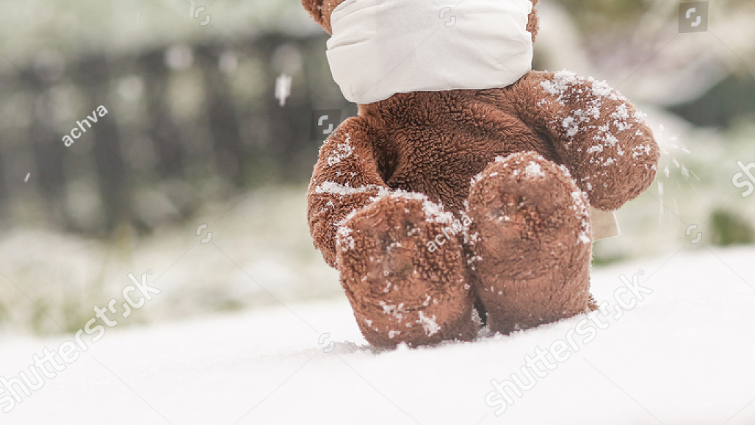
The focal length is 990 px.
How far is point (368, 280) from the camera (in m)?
0.466
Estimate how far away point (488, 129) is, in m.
0.521
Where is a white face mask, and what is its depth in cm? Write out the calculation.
Pixel: (429, 34)
Edge pixels: (327, 47), (526, 18)
Size in the image = √((526 − 327)² + (47 − 18)²) = 201 px
Physical size ≈ 10.5 cm
Distance = focal length × physical size ÷ size in the image = 990 × 10.5 ÷ 201 = 51.7 cm
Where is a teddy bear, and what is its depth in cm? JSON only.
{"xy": [460, 124], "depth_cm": 52.5}
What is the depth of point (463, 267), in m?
0.474
